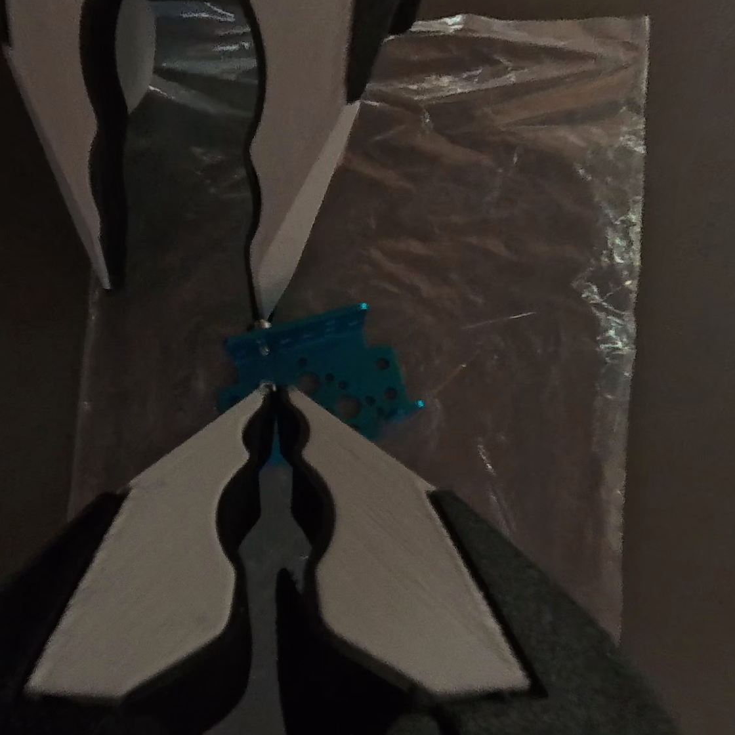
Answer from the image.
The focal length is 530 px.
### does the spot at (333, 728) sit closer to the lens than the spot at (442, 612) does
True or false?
false

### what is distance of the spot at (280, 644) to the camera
154 mm

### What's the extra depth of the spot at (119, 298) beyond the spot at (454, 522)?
83 mm

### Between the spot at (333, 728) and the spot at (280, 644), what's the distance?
30 mm

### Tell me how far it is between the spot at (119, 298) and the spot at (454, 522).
138 mm

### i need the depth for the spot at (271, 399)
129 mm

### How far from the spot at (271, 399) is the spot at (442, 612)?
72 mm

